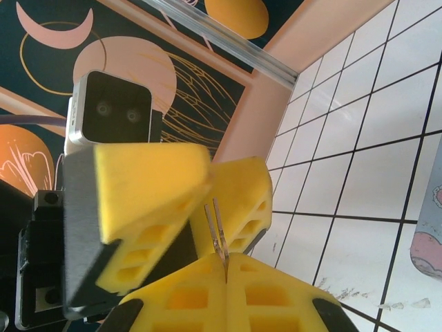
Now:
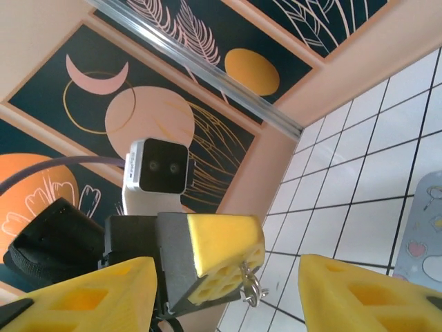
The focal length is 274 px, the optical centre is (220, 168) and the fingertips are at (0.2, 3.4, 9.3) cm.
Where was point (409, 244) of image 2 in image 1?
[437, 192]
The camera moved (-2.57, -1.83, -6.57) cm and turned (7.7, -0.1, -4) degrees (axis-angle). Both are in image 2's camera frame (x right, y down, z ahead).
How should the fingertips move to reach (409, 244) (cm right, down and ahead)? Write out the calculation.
Match in image 1: (437, 192)
Lens distortion: small
Corrected for the turn = (437, 192) rotated by (-7.7, 0.1, 4) degrees = (440, 245)
Shift in x = 440 - 409 = 31 px
Pixels from centre = 440 - 220 = 220 px
Depth = (focal length * move right - pixels from centre * move ahead) / shift = (274 * (-2.57) - 220 * (-6.57)) / 31 = (-704.18 - (-1445.4)) / 31 = 741.22 / 31 = 23.9 cm
Right of the camera ≈ 16.7 cm
Down from the camera ≈ 6.6 cm
From the fingertips = (right, down, depth) - fingertips = (16.7, 6.6, 23.9) - (0.2, 3.4, 9.3) = (16.5, 3.2, 14.6) cm
Is that point where the fingertips would close? no
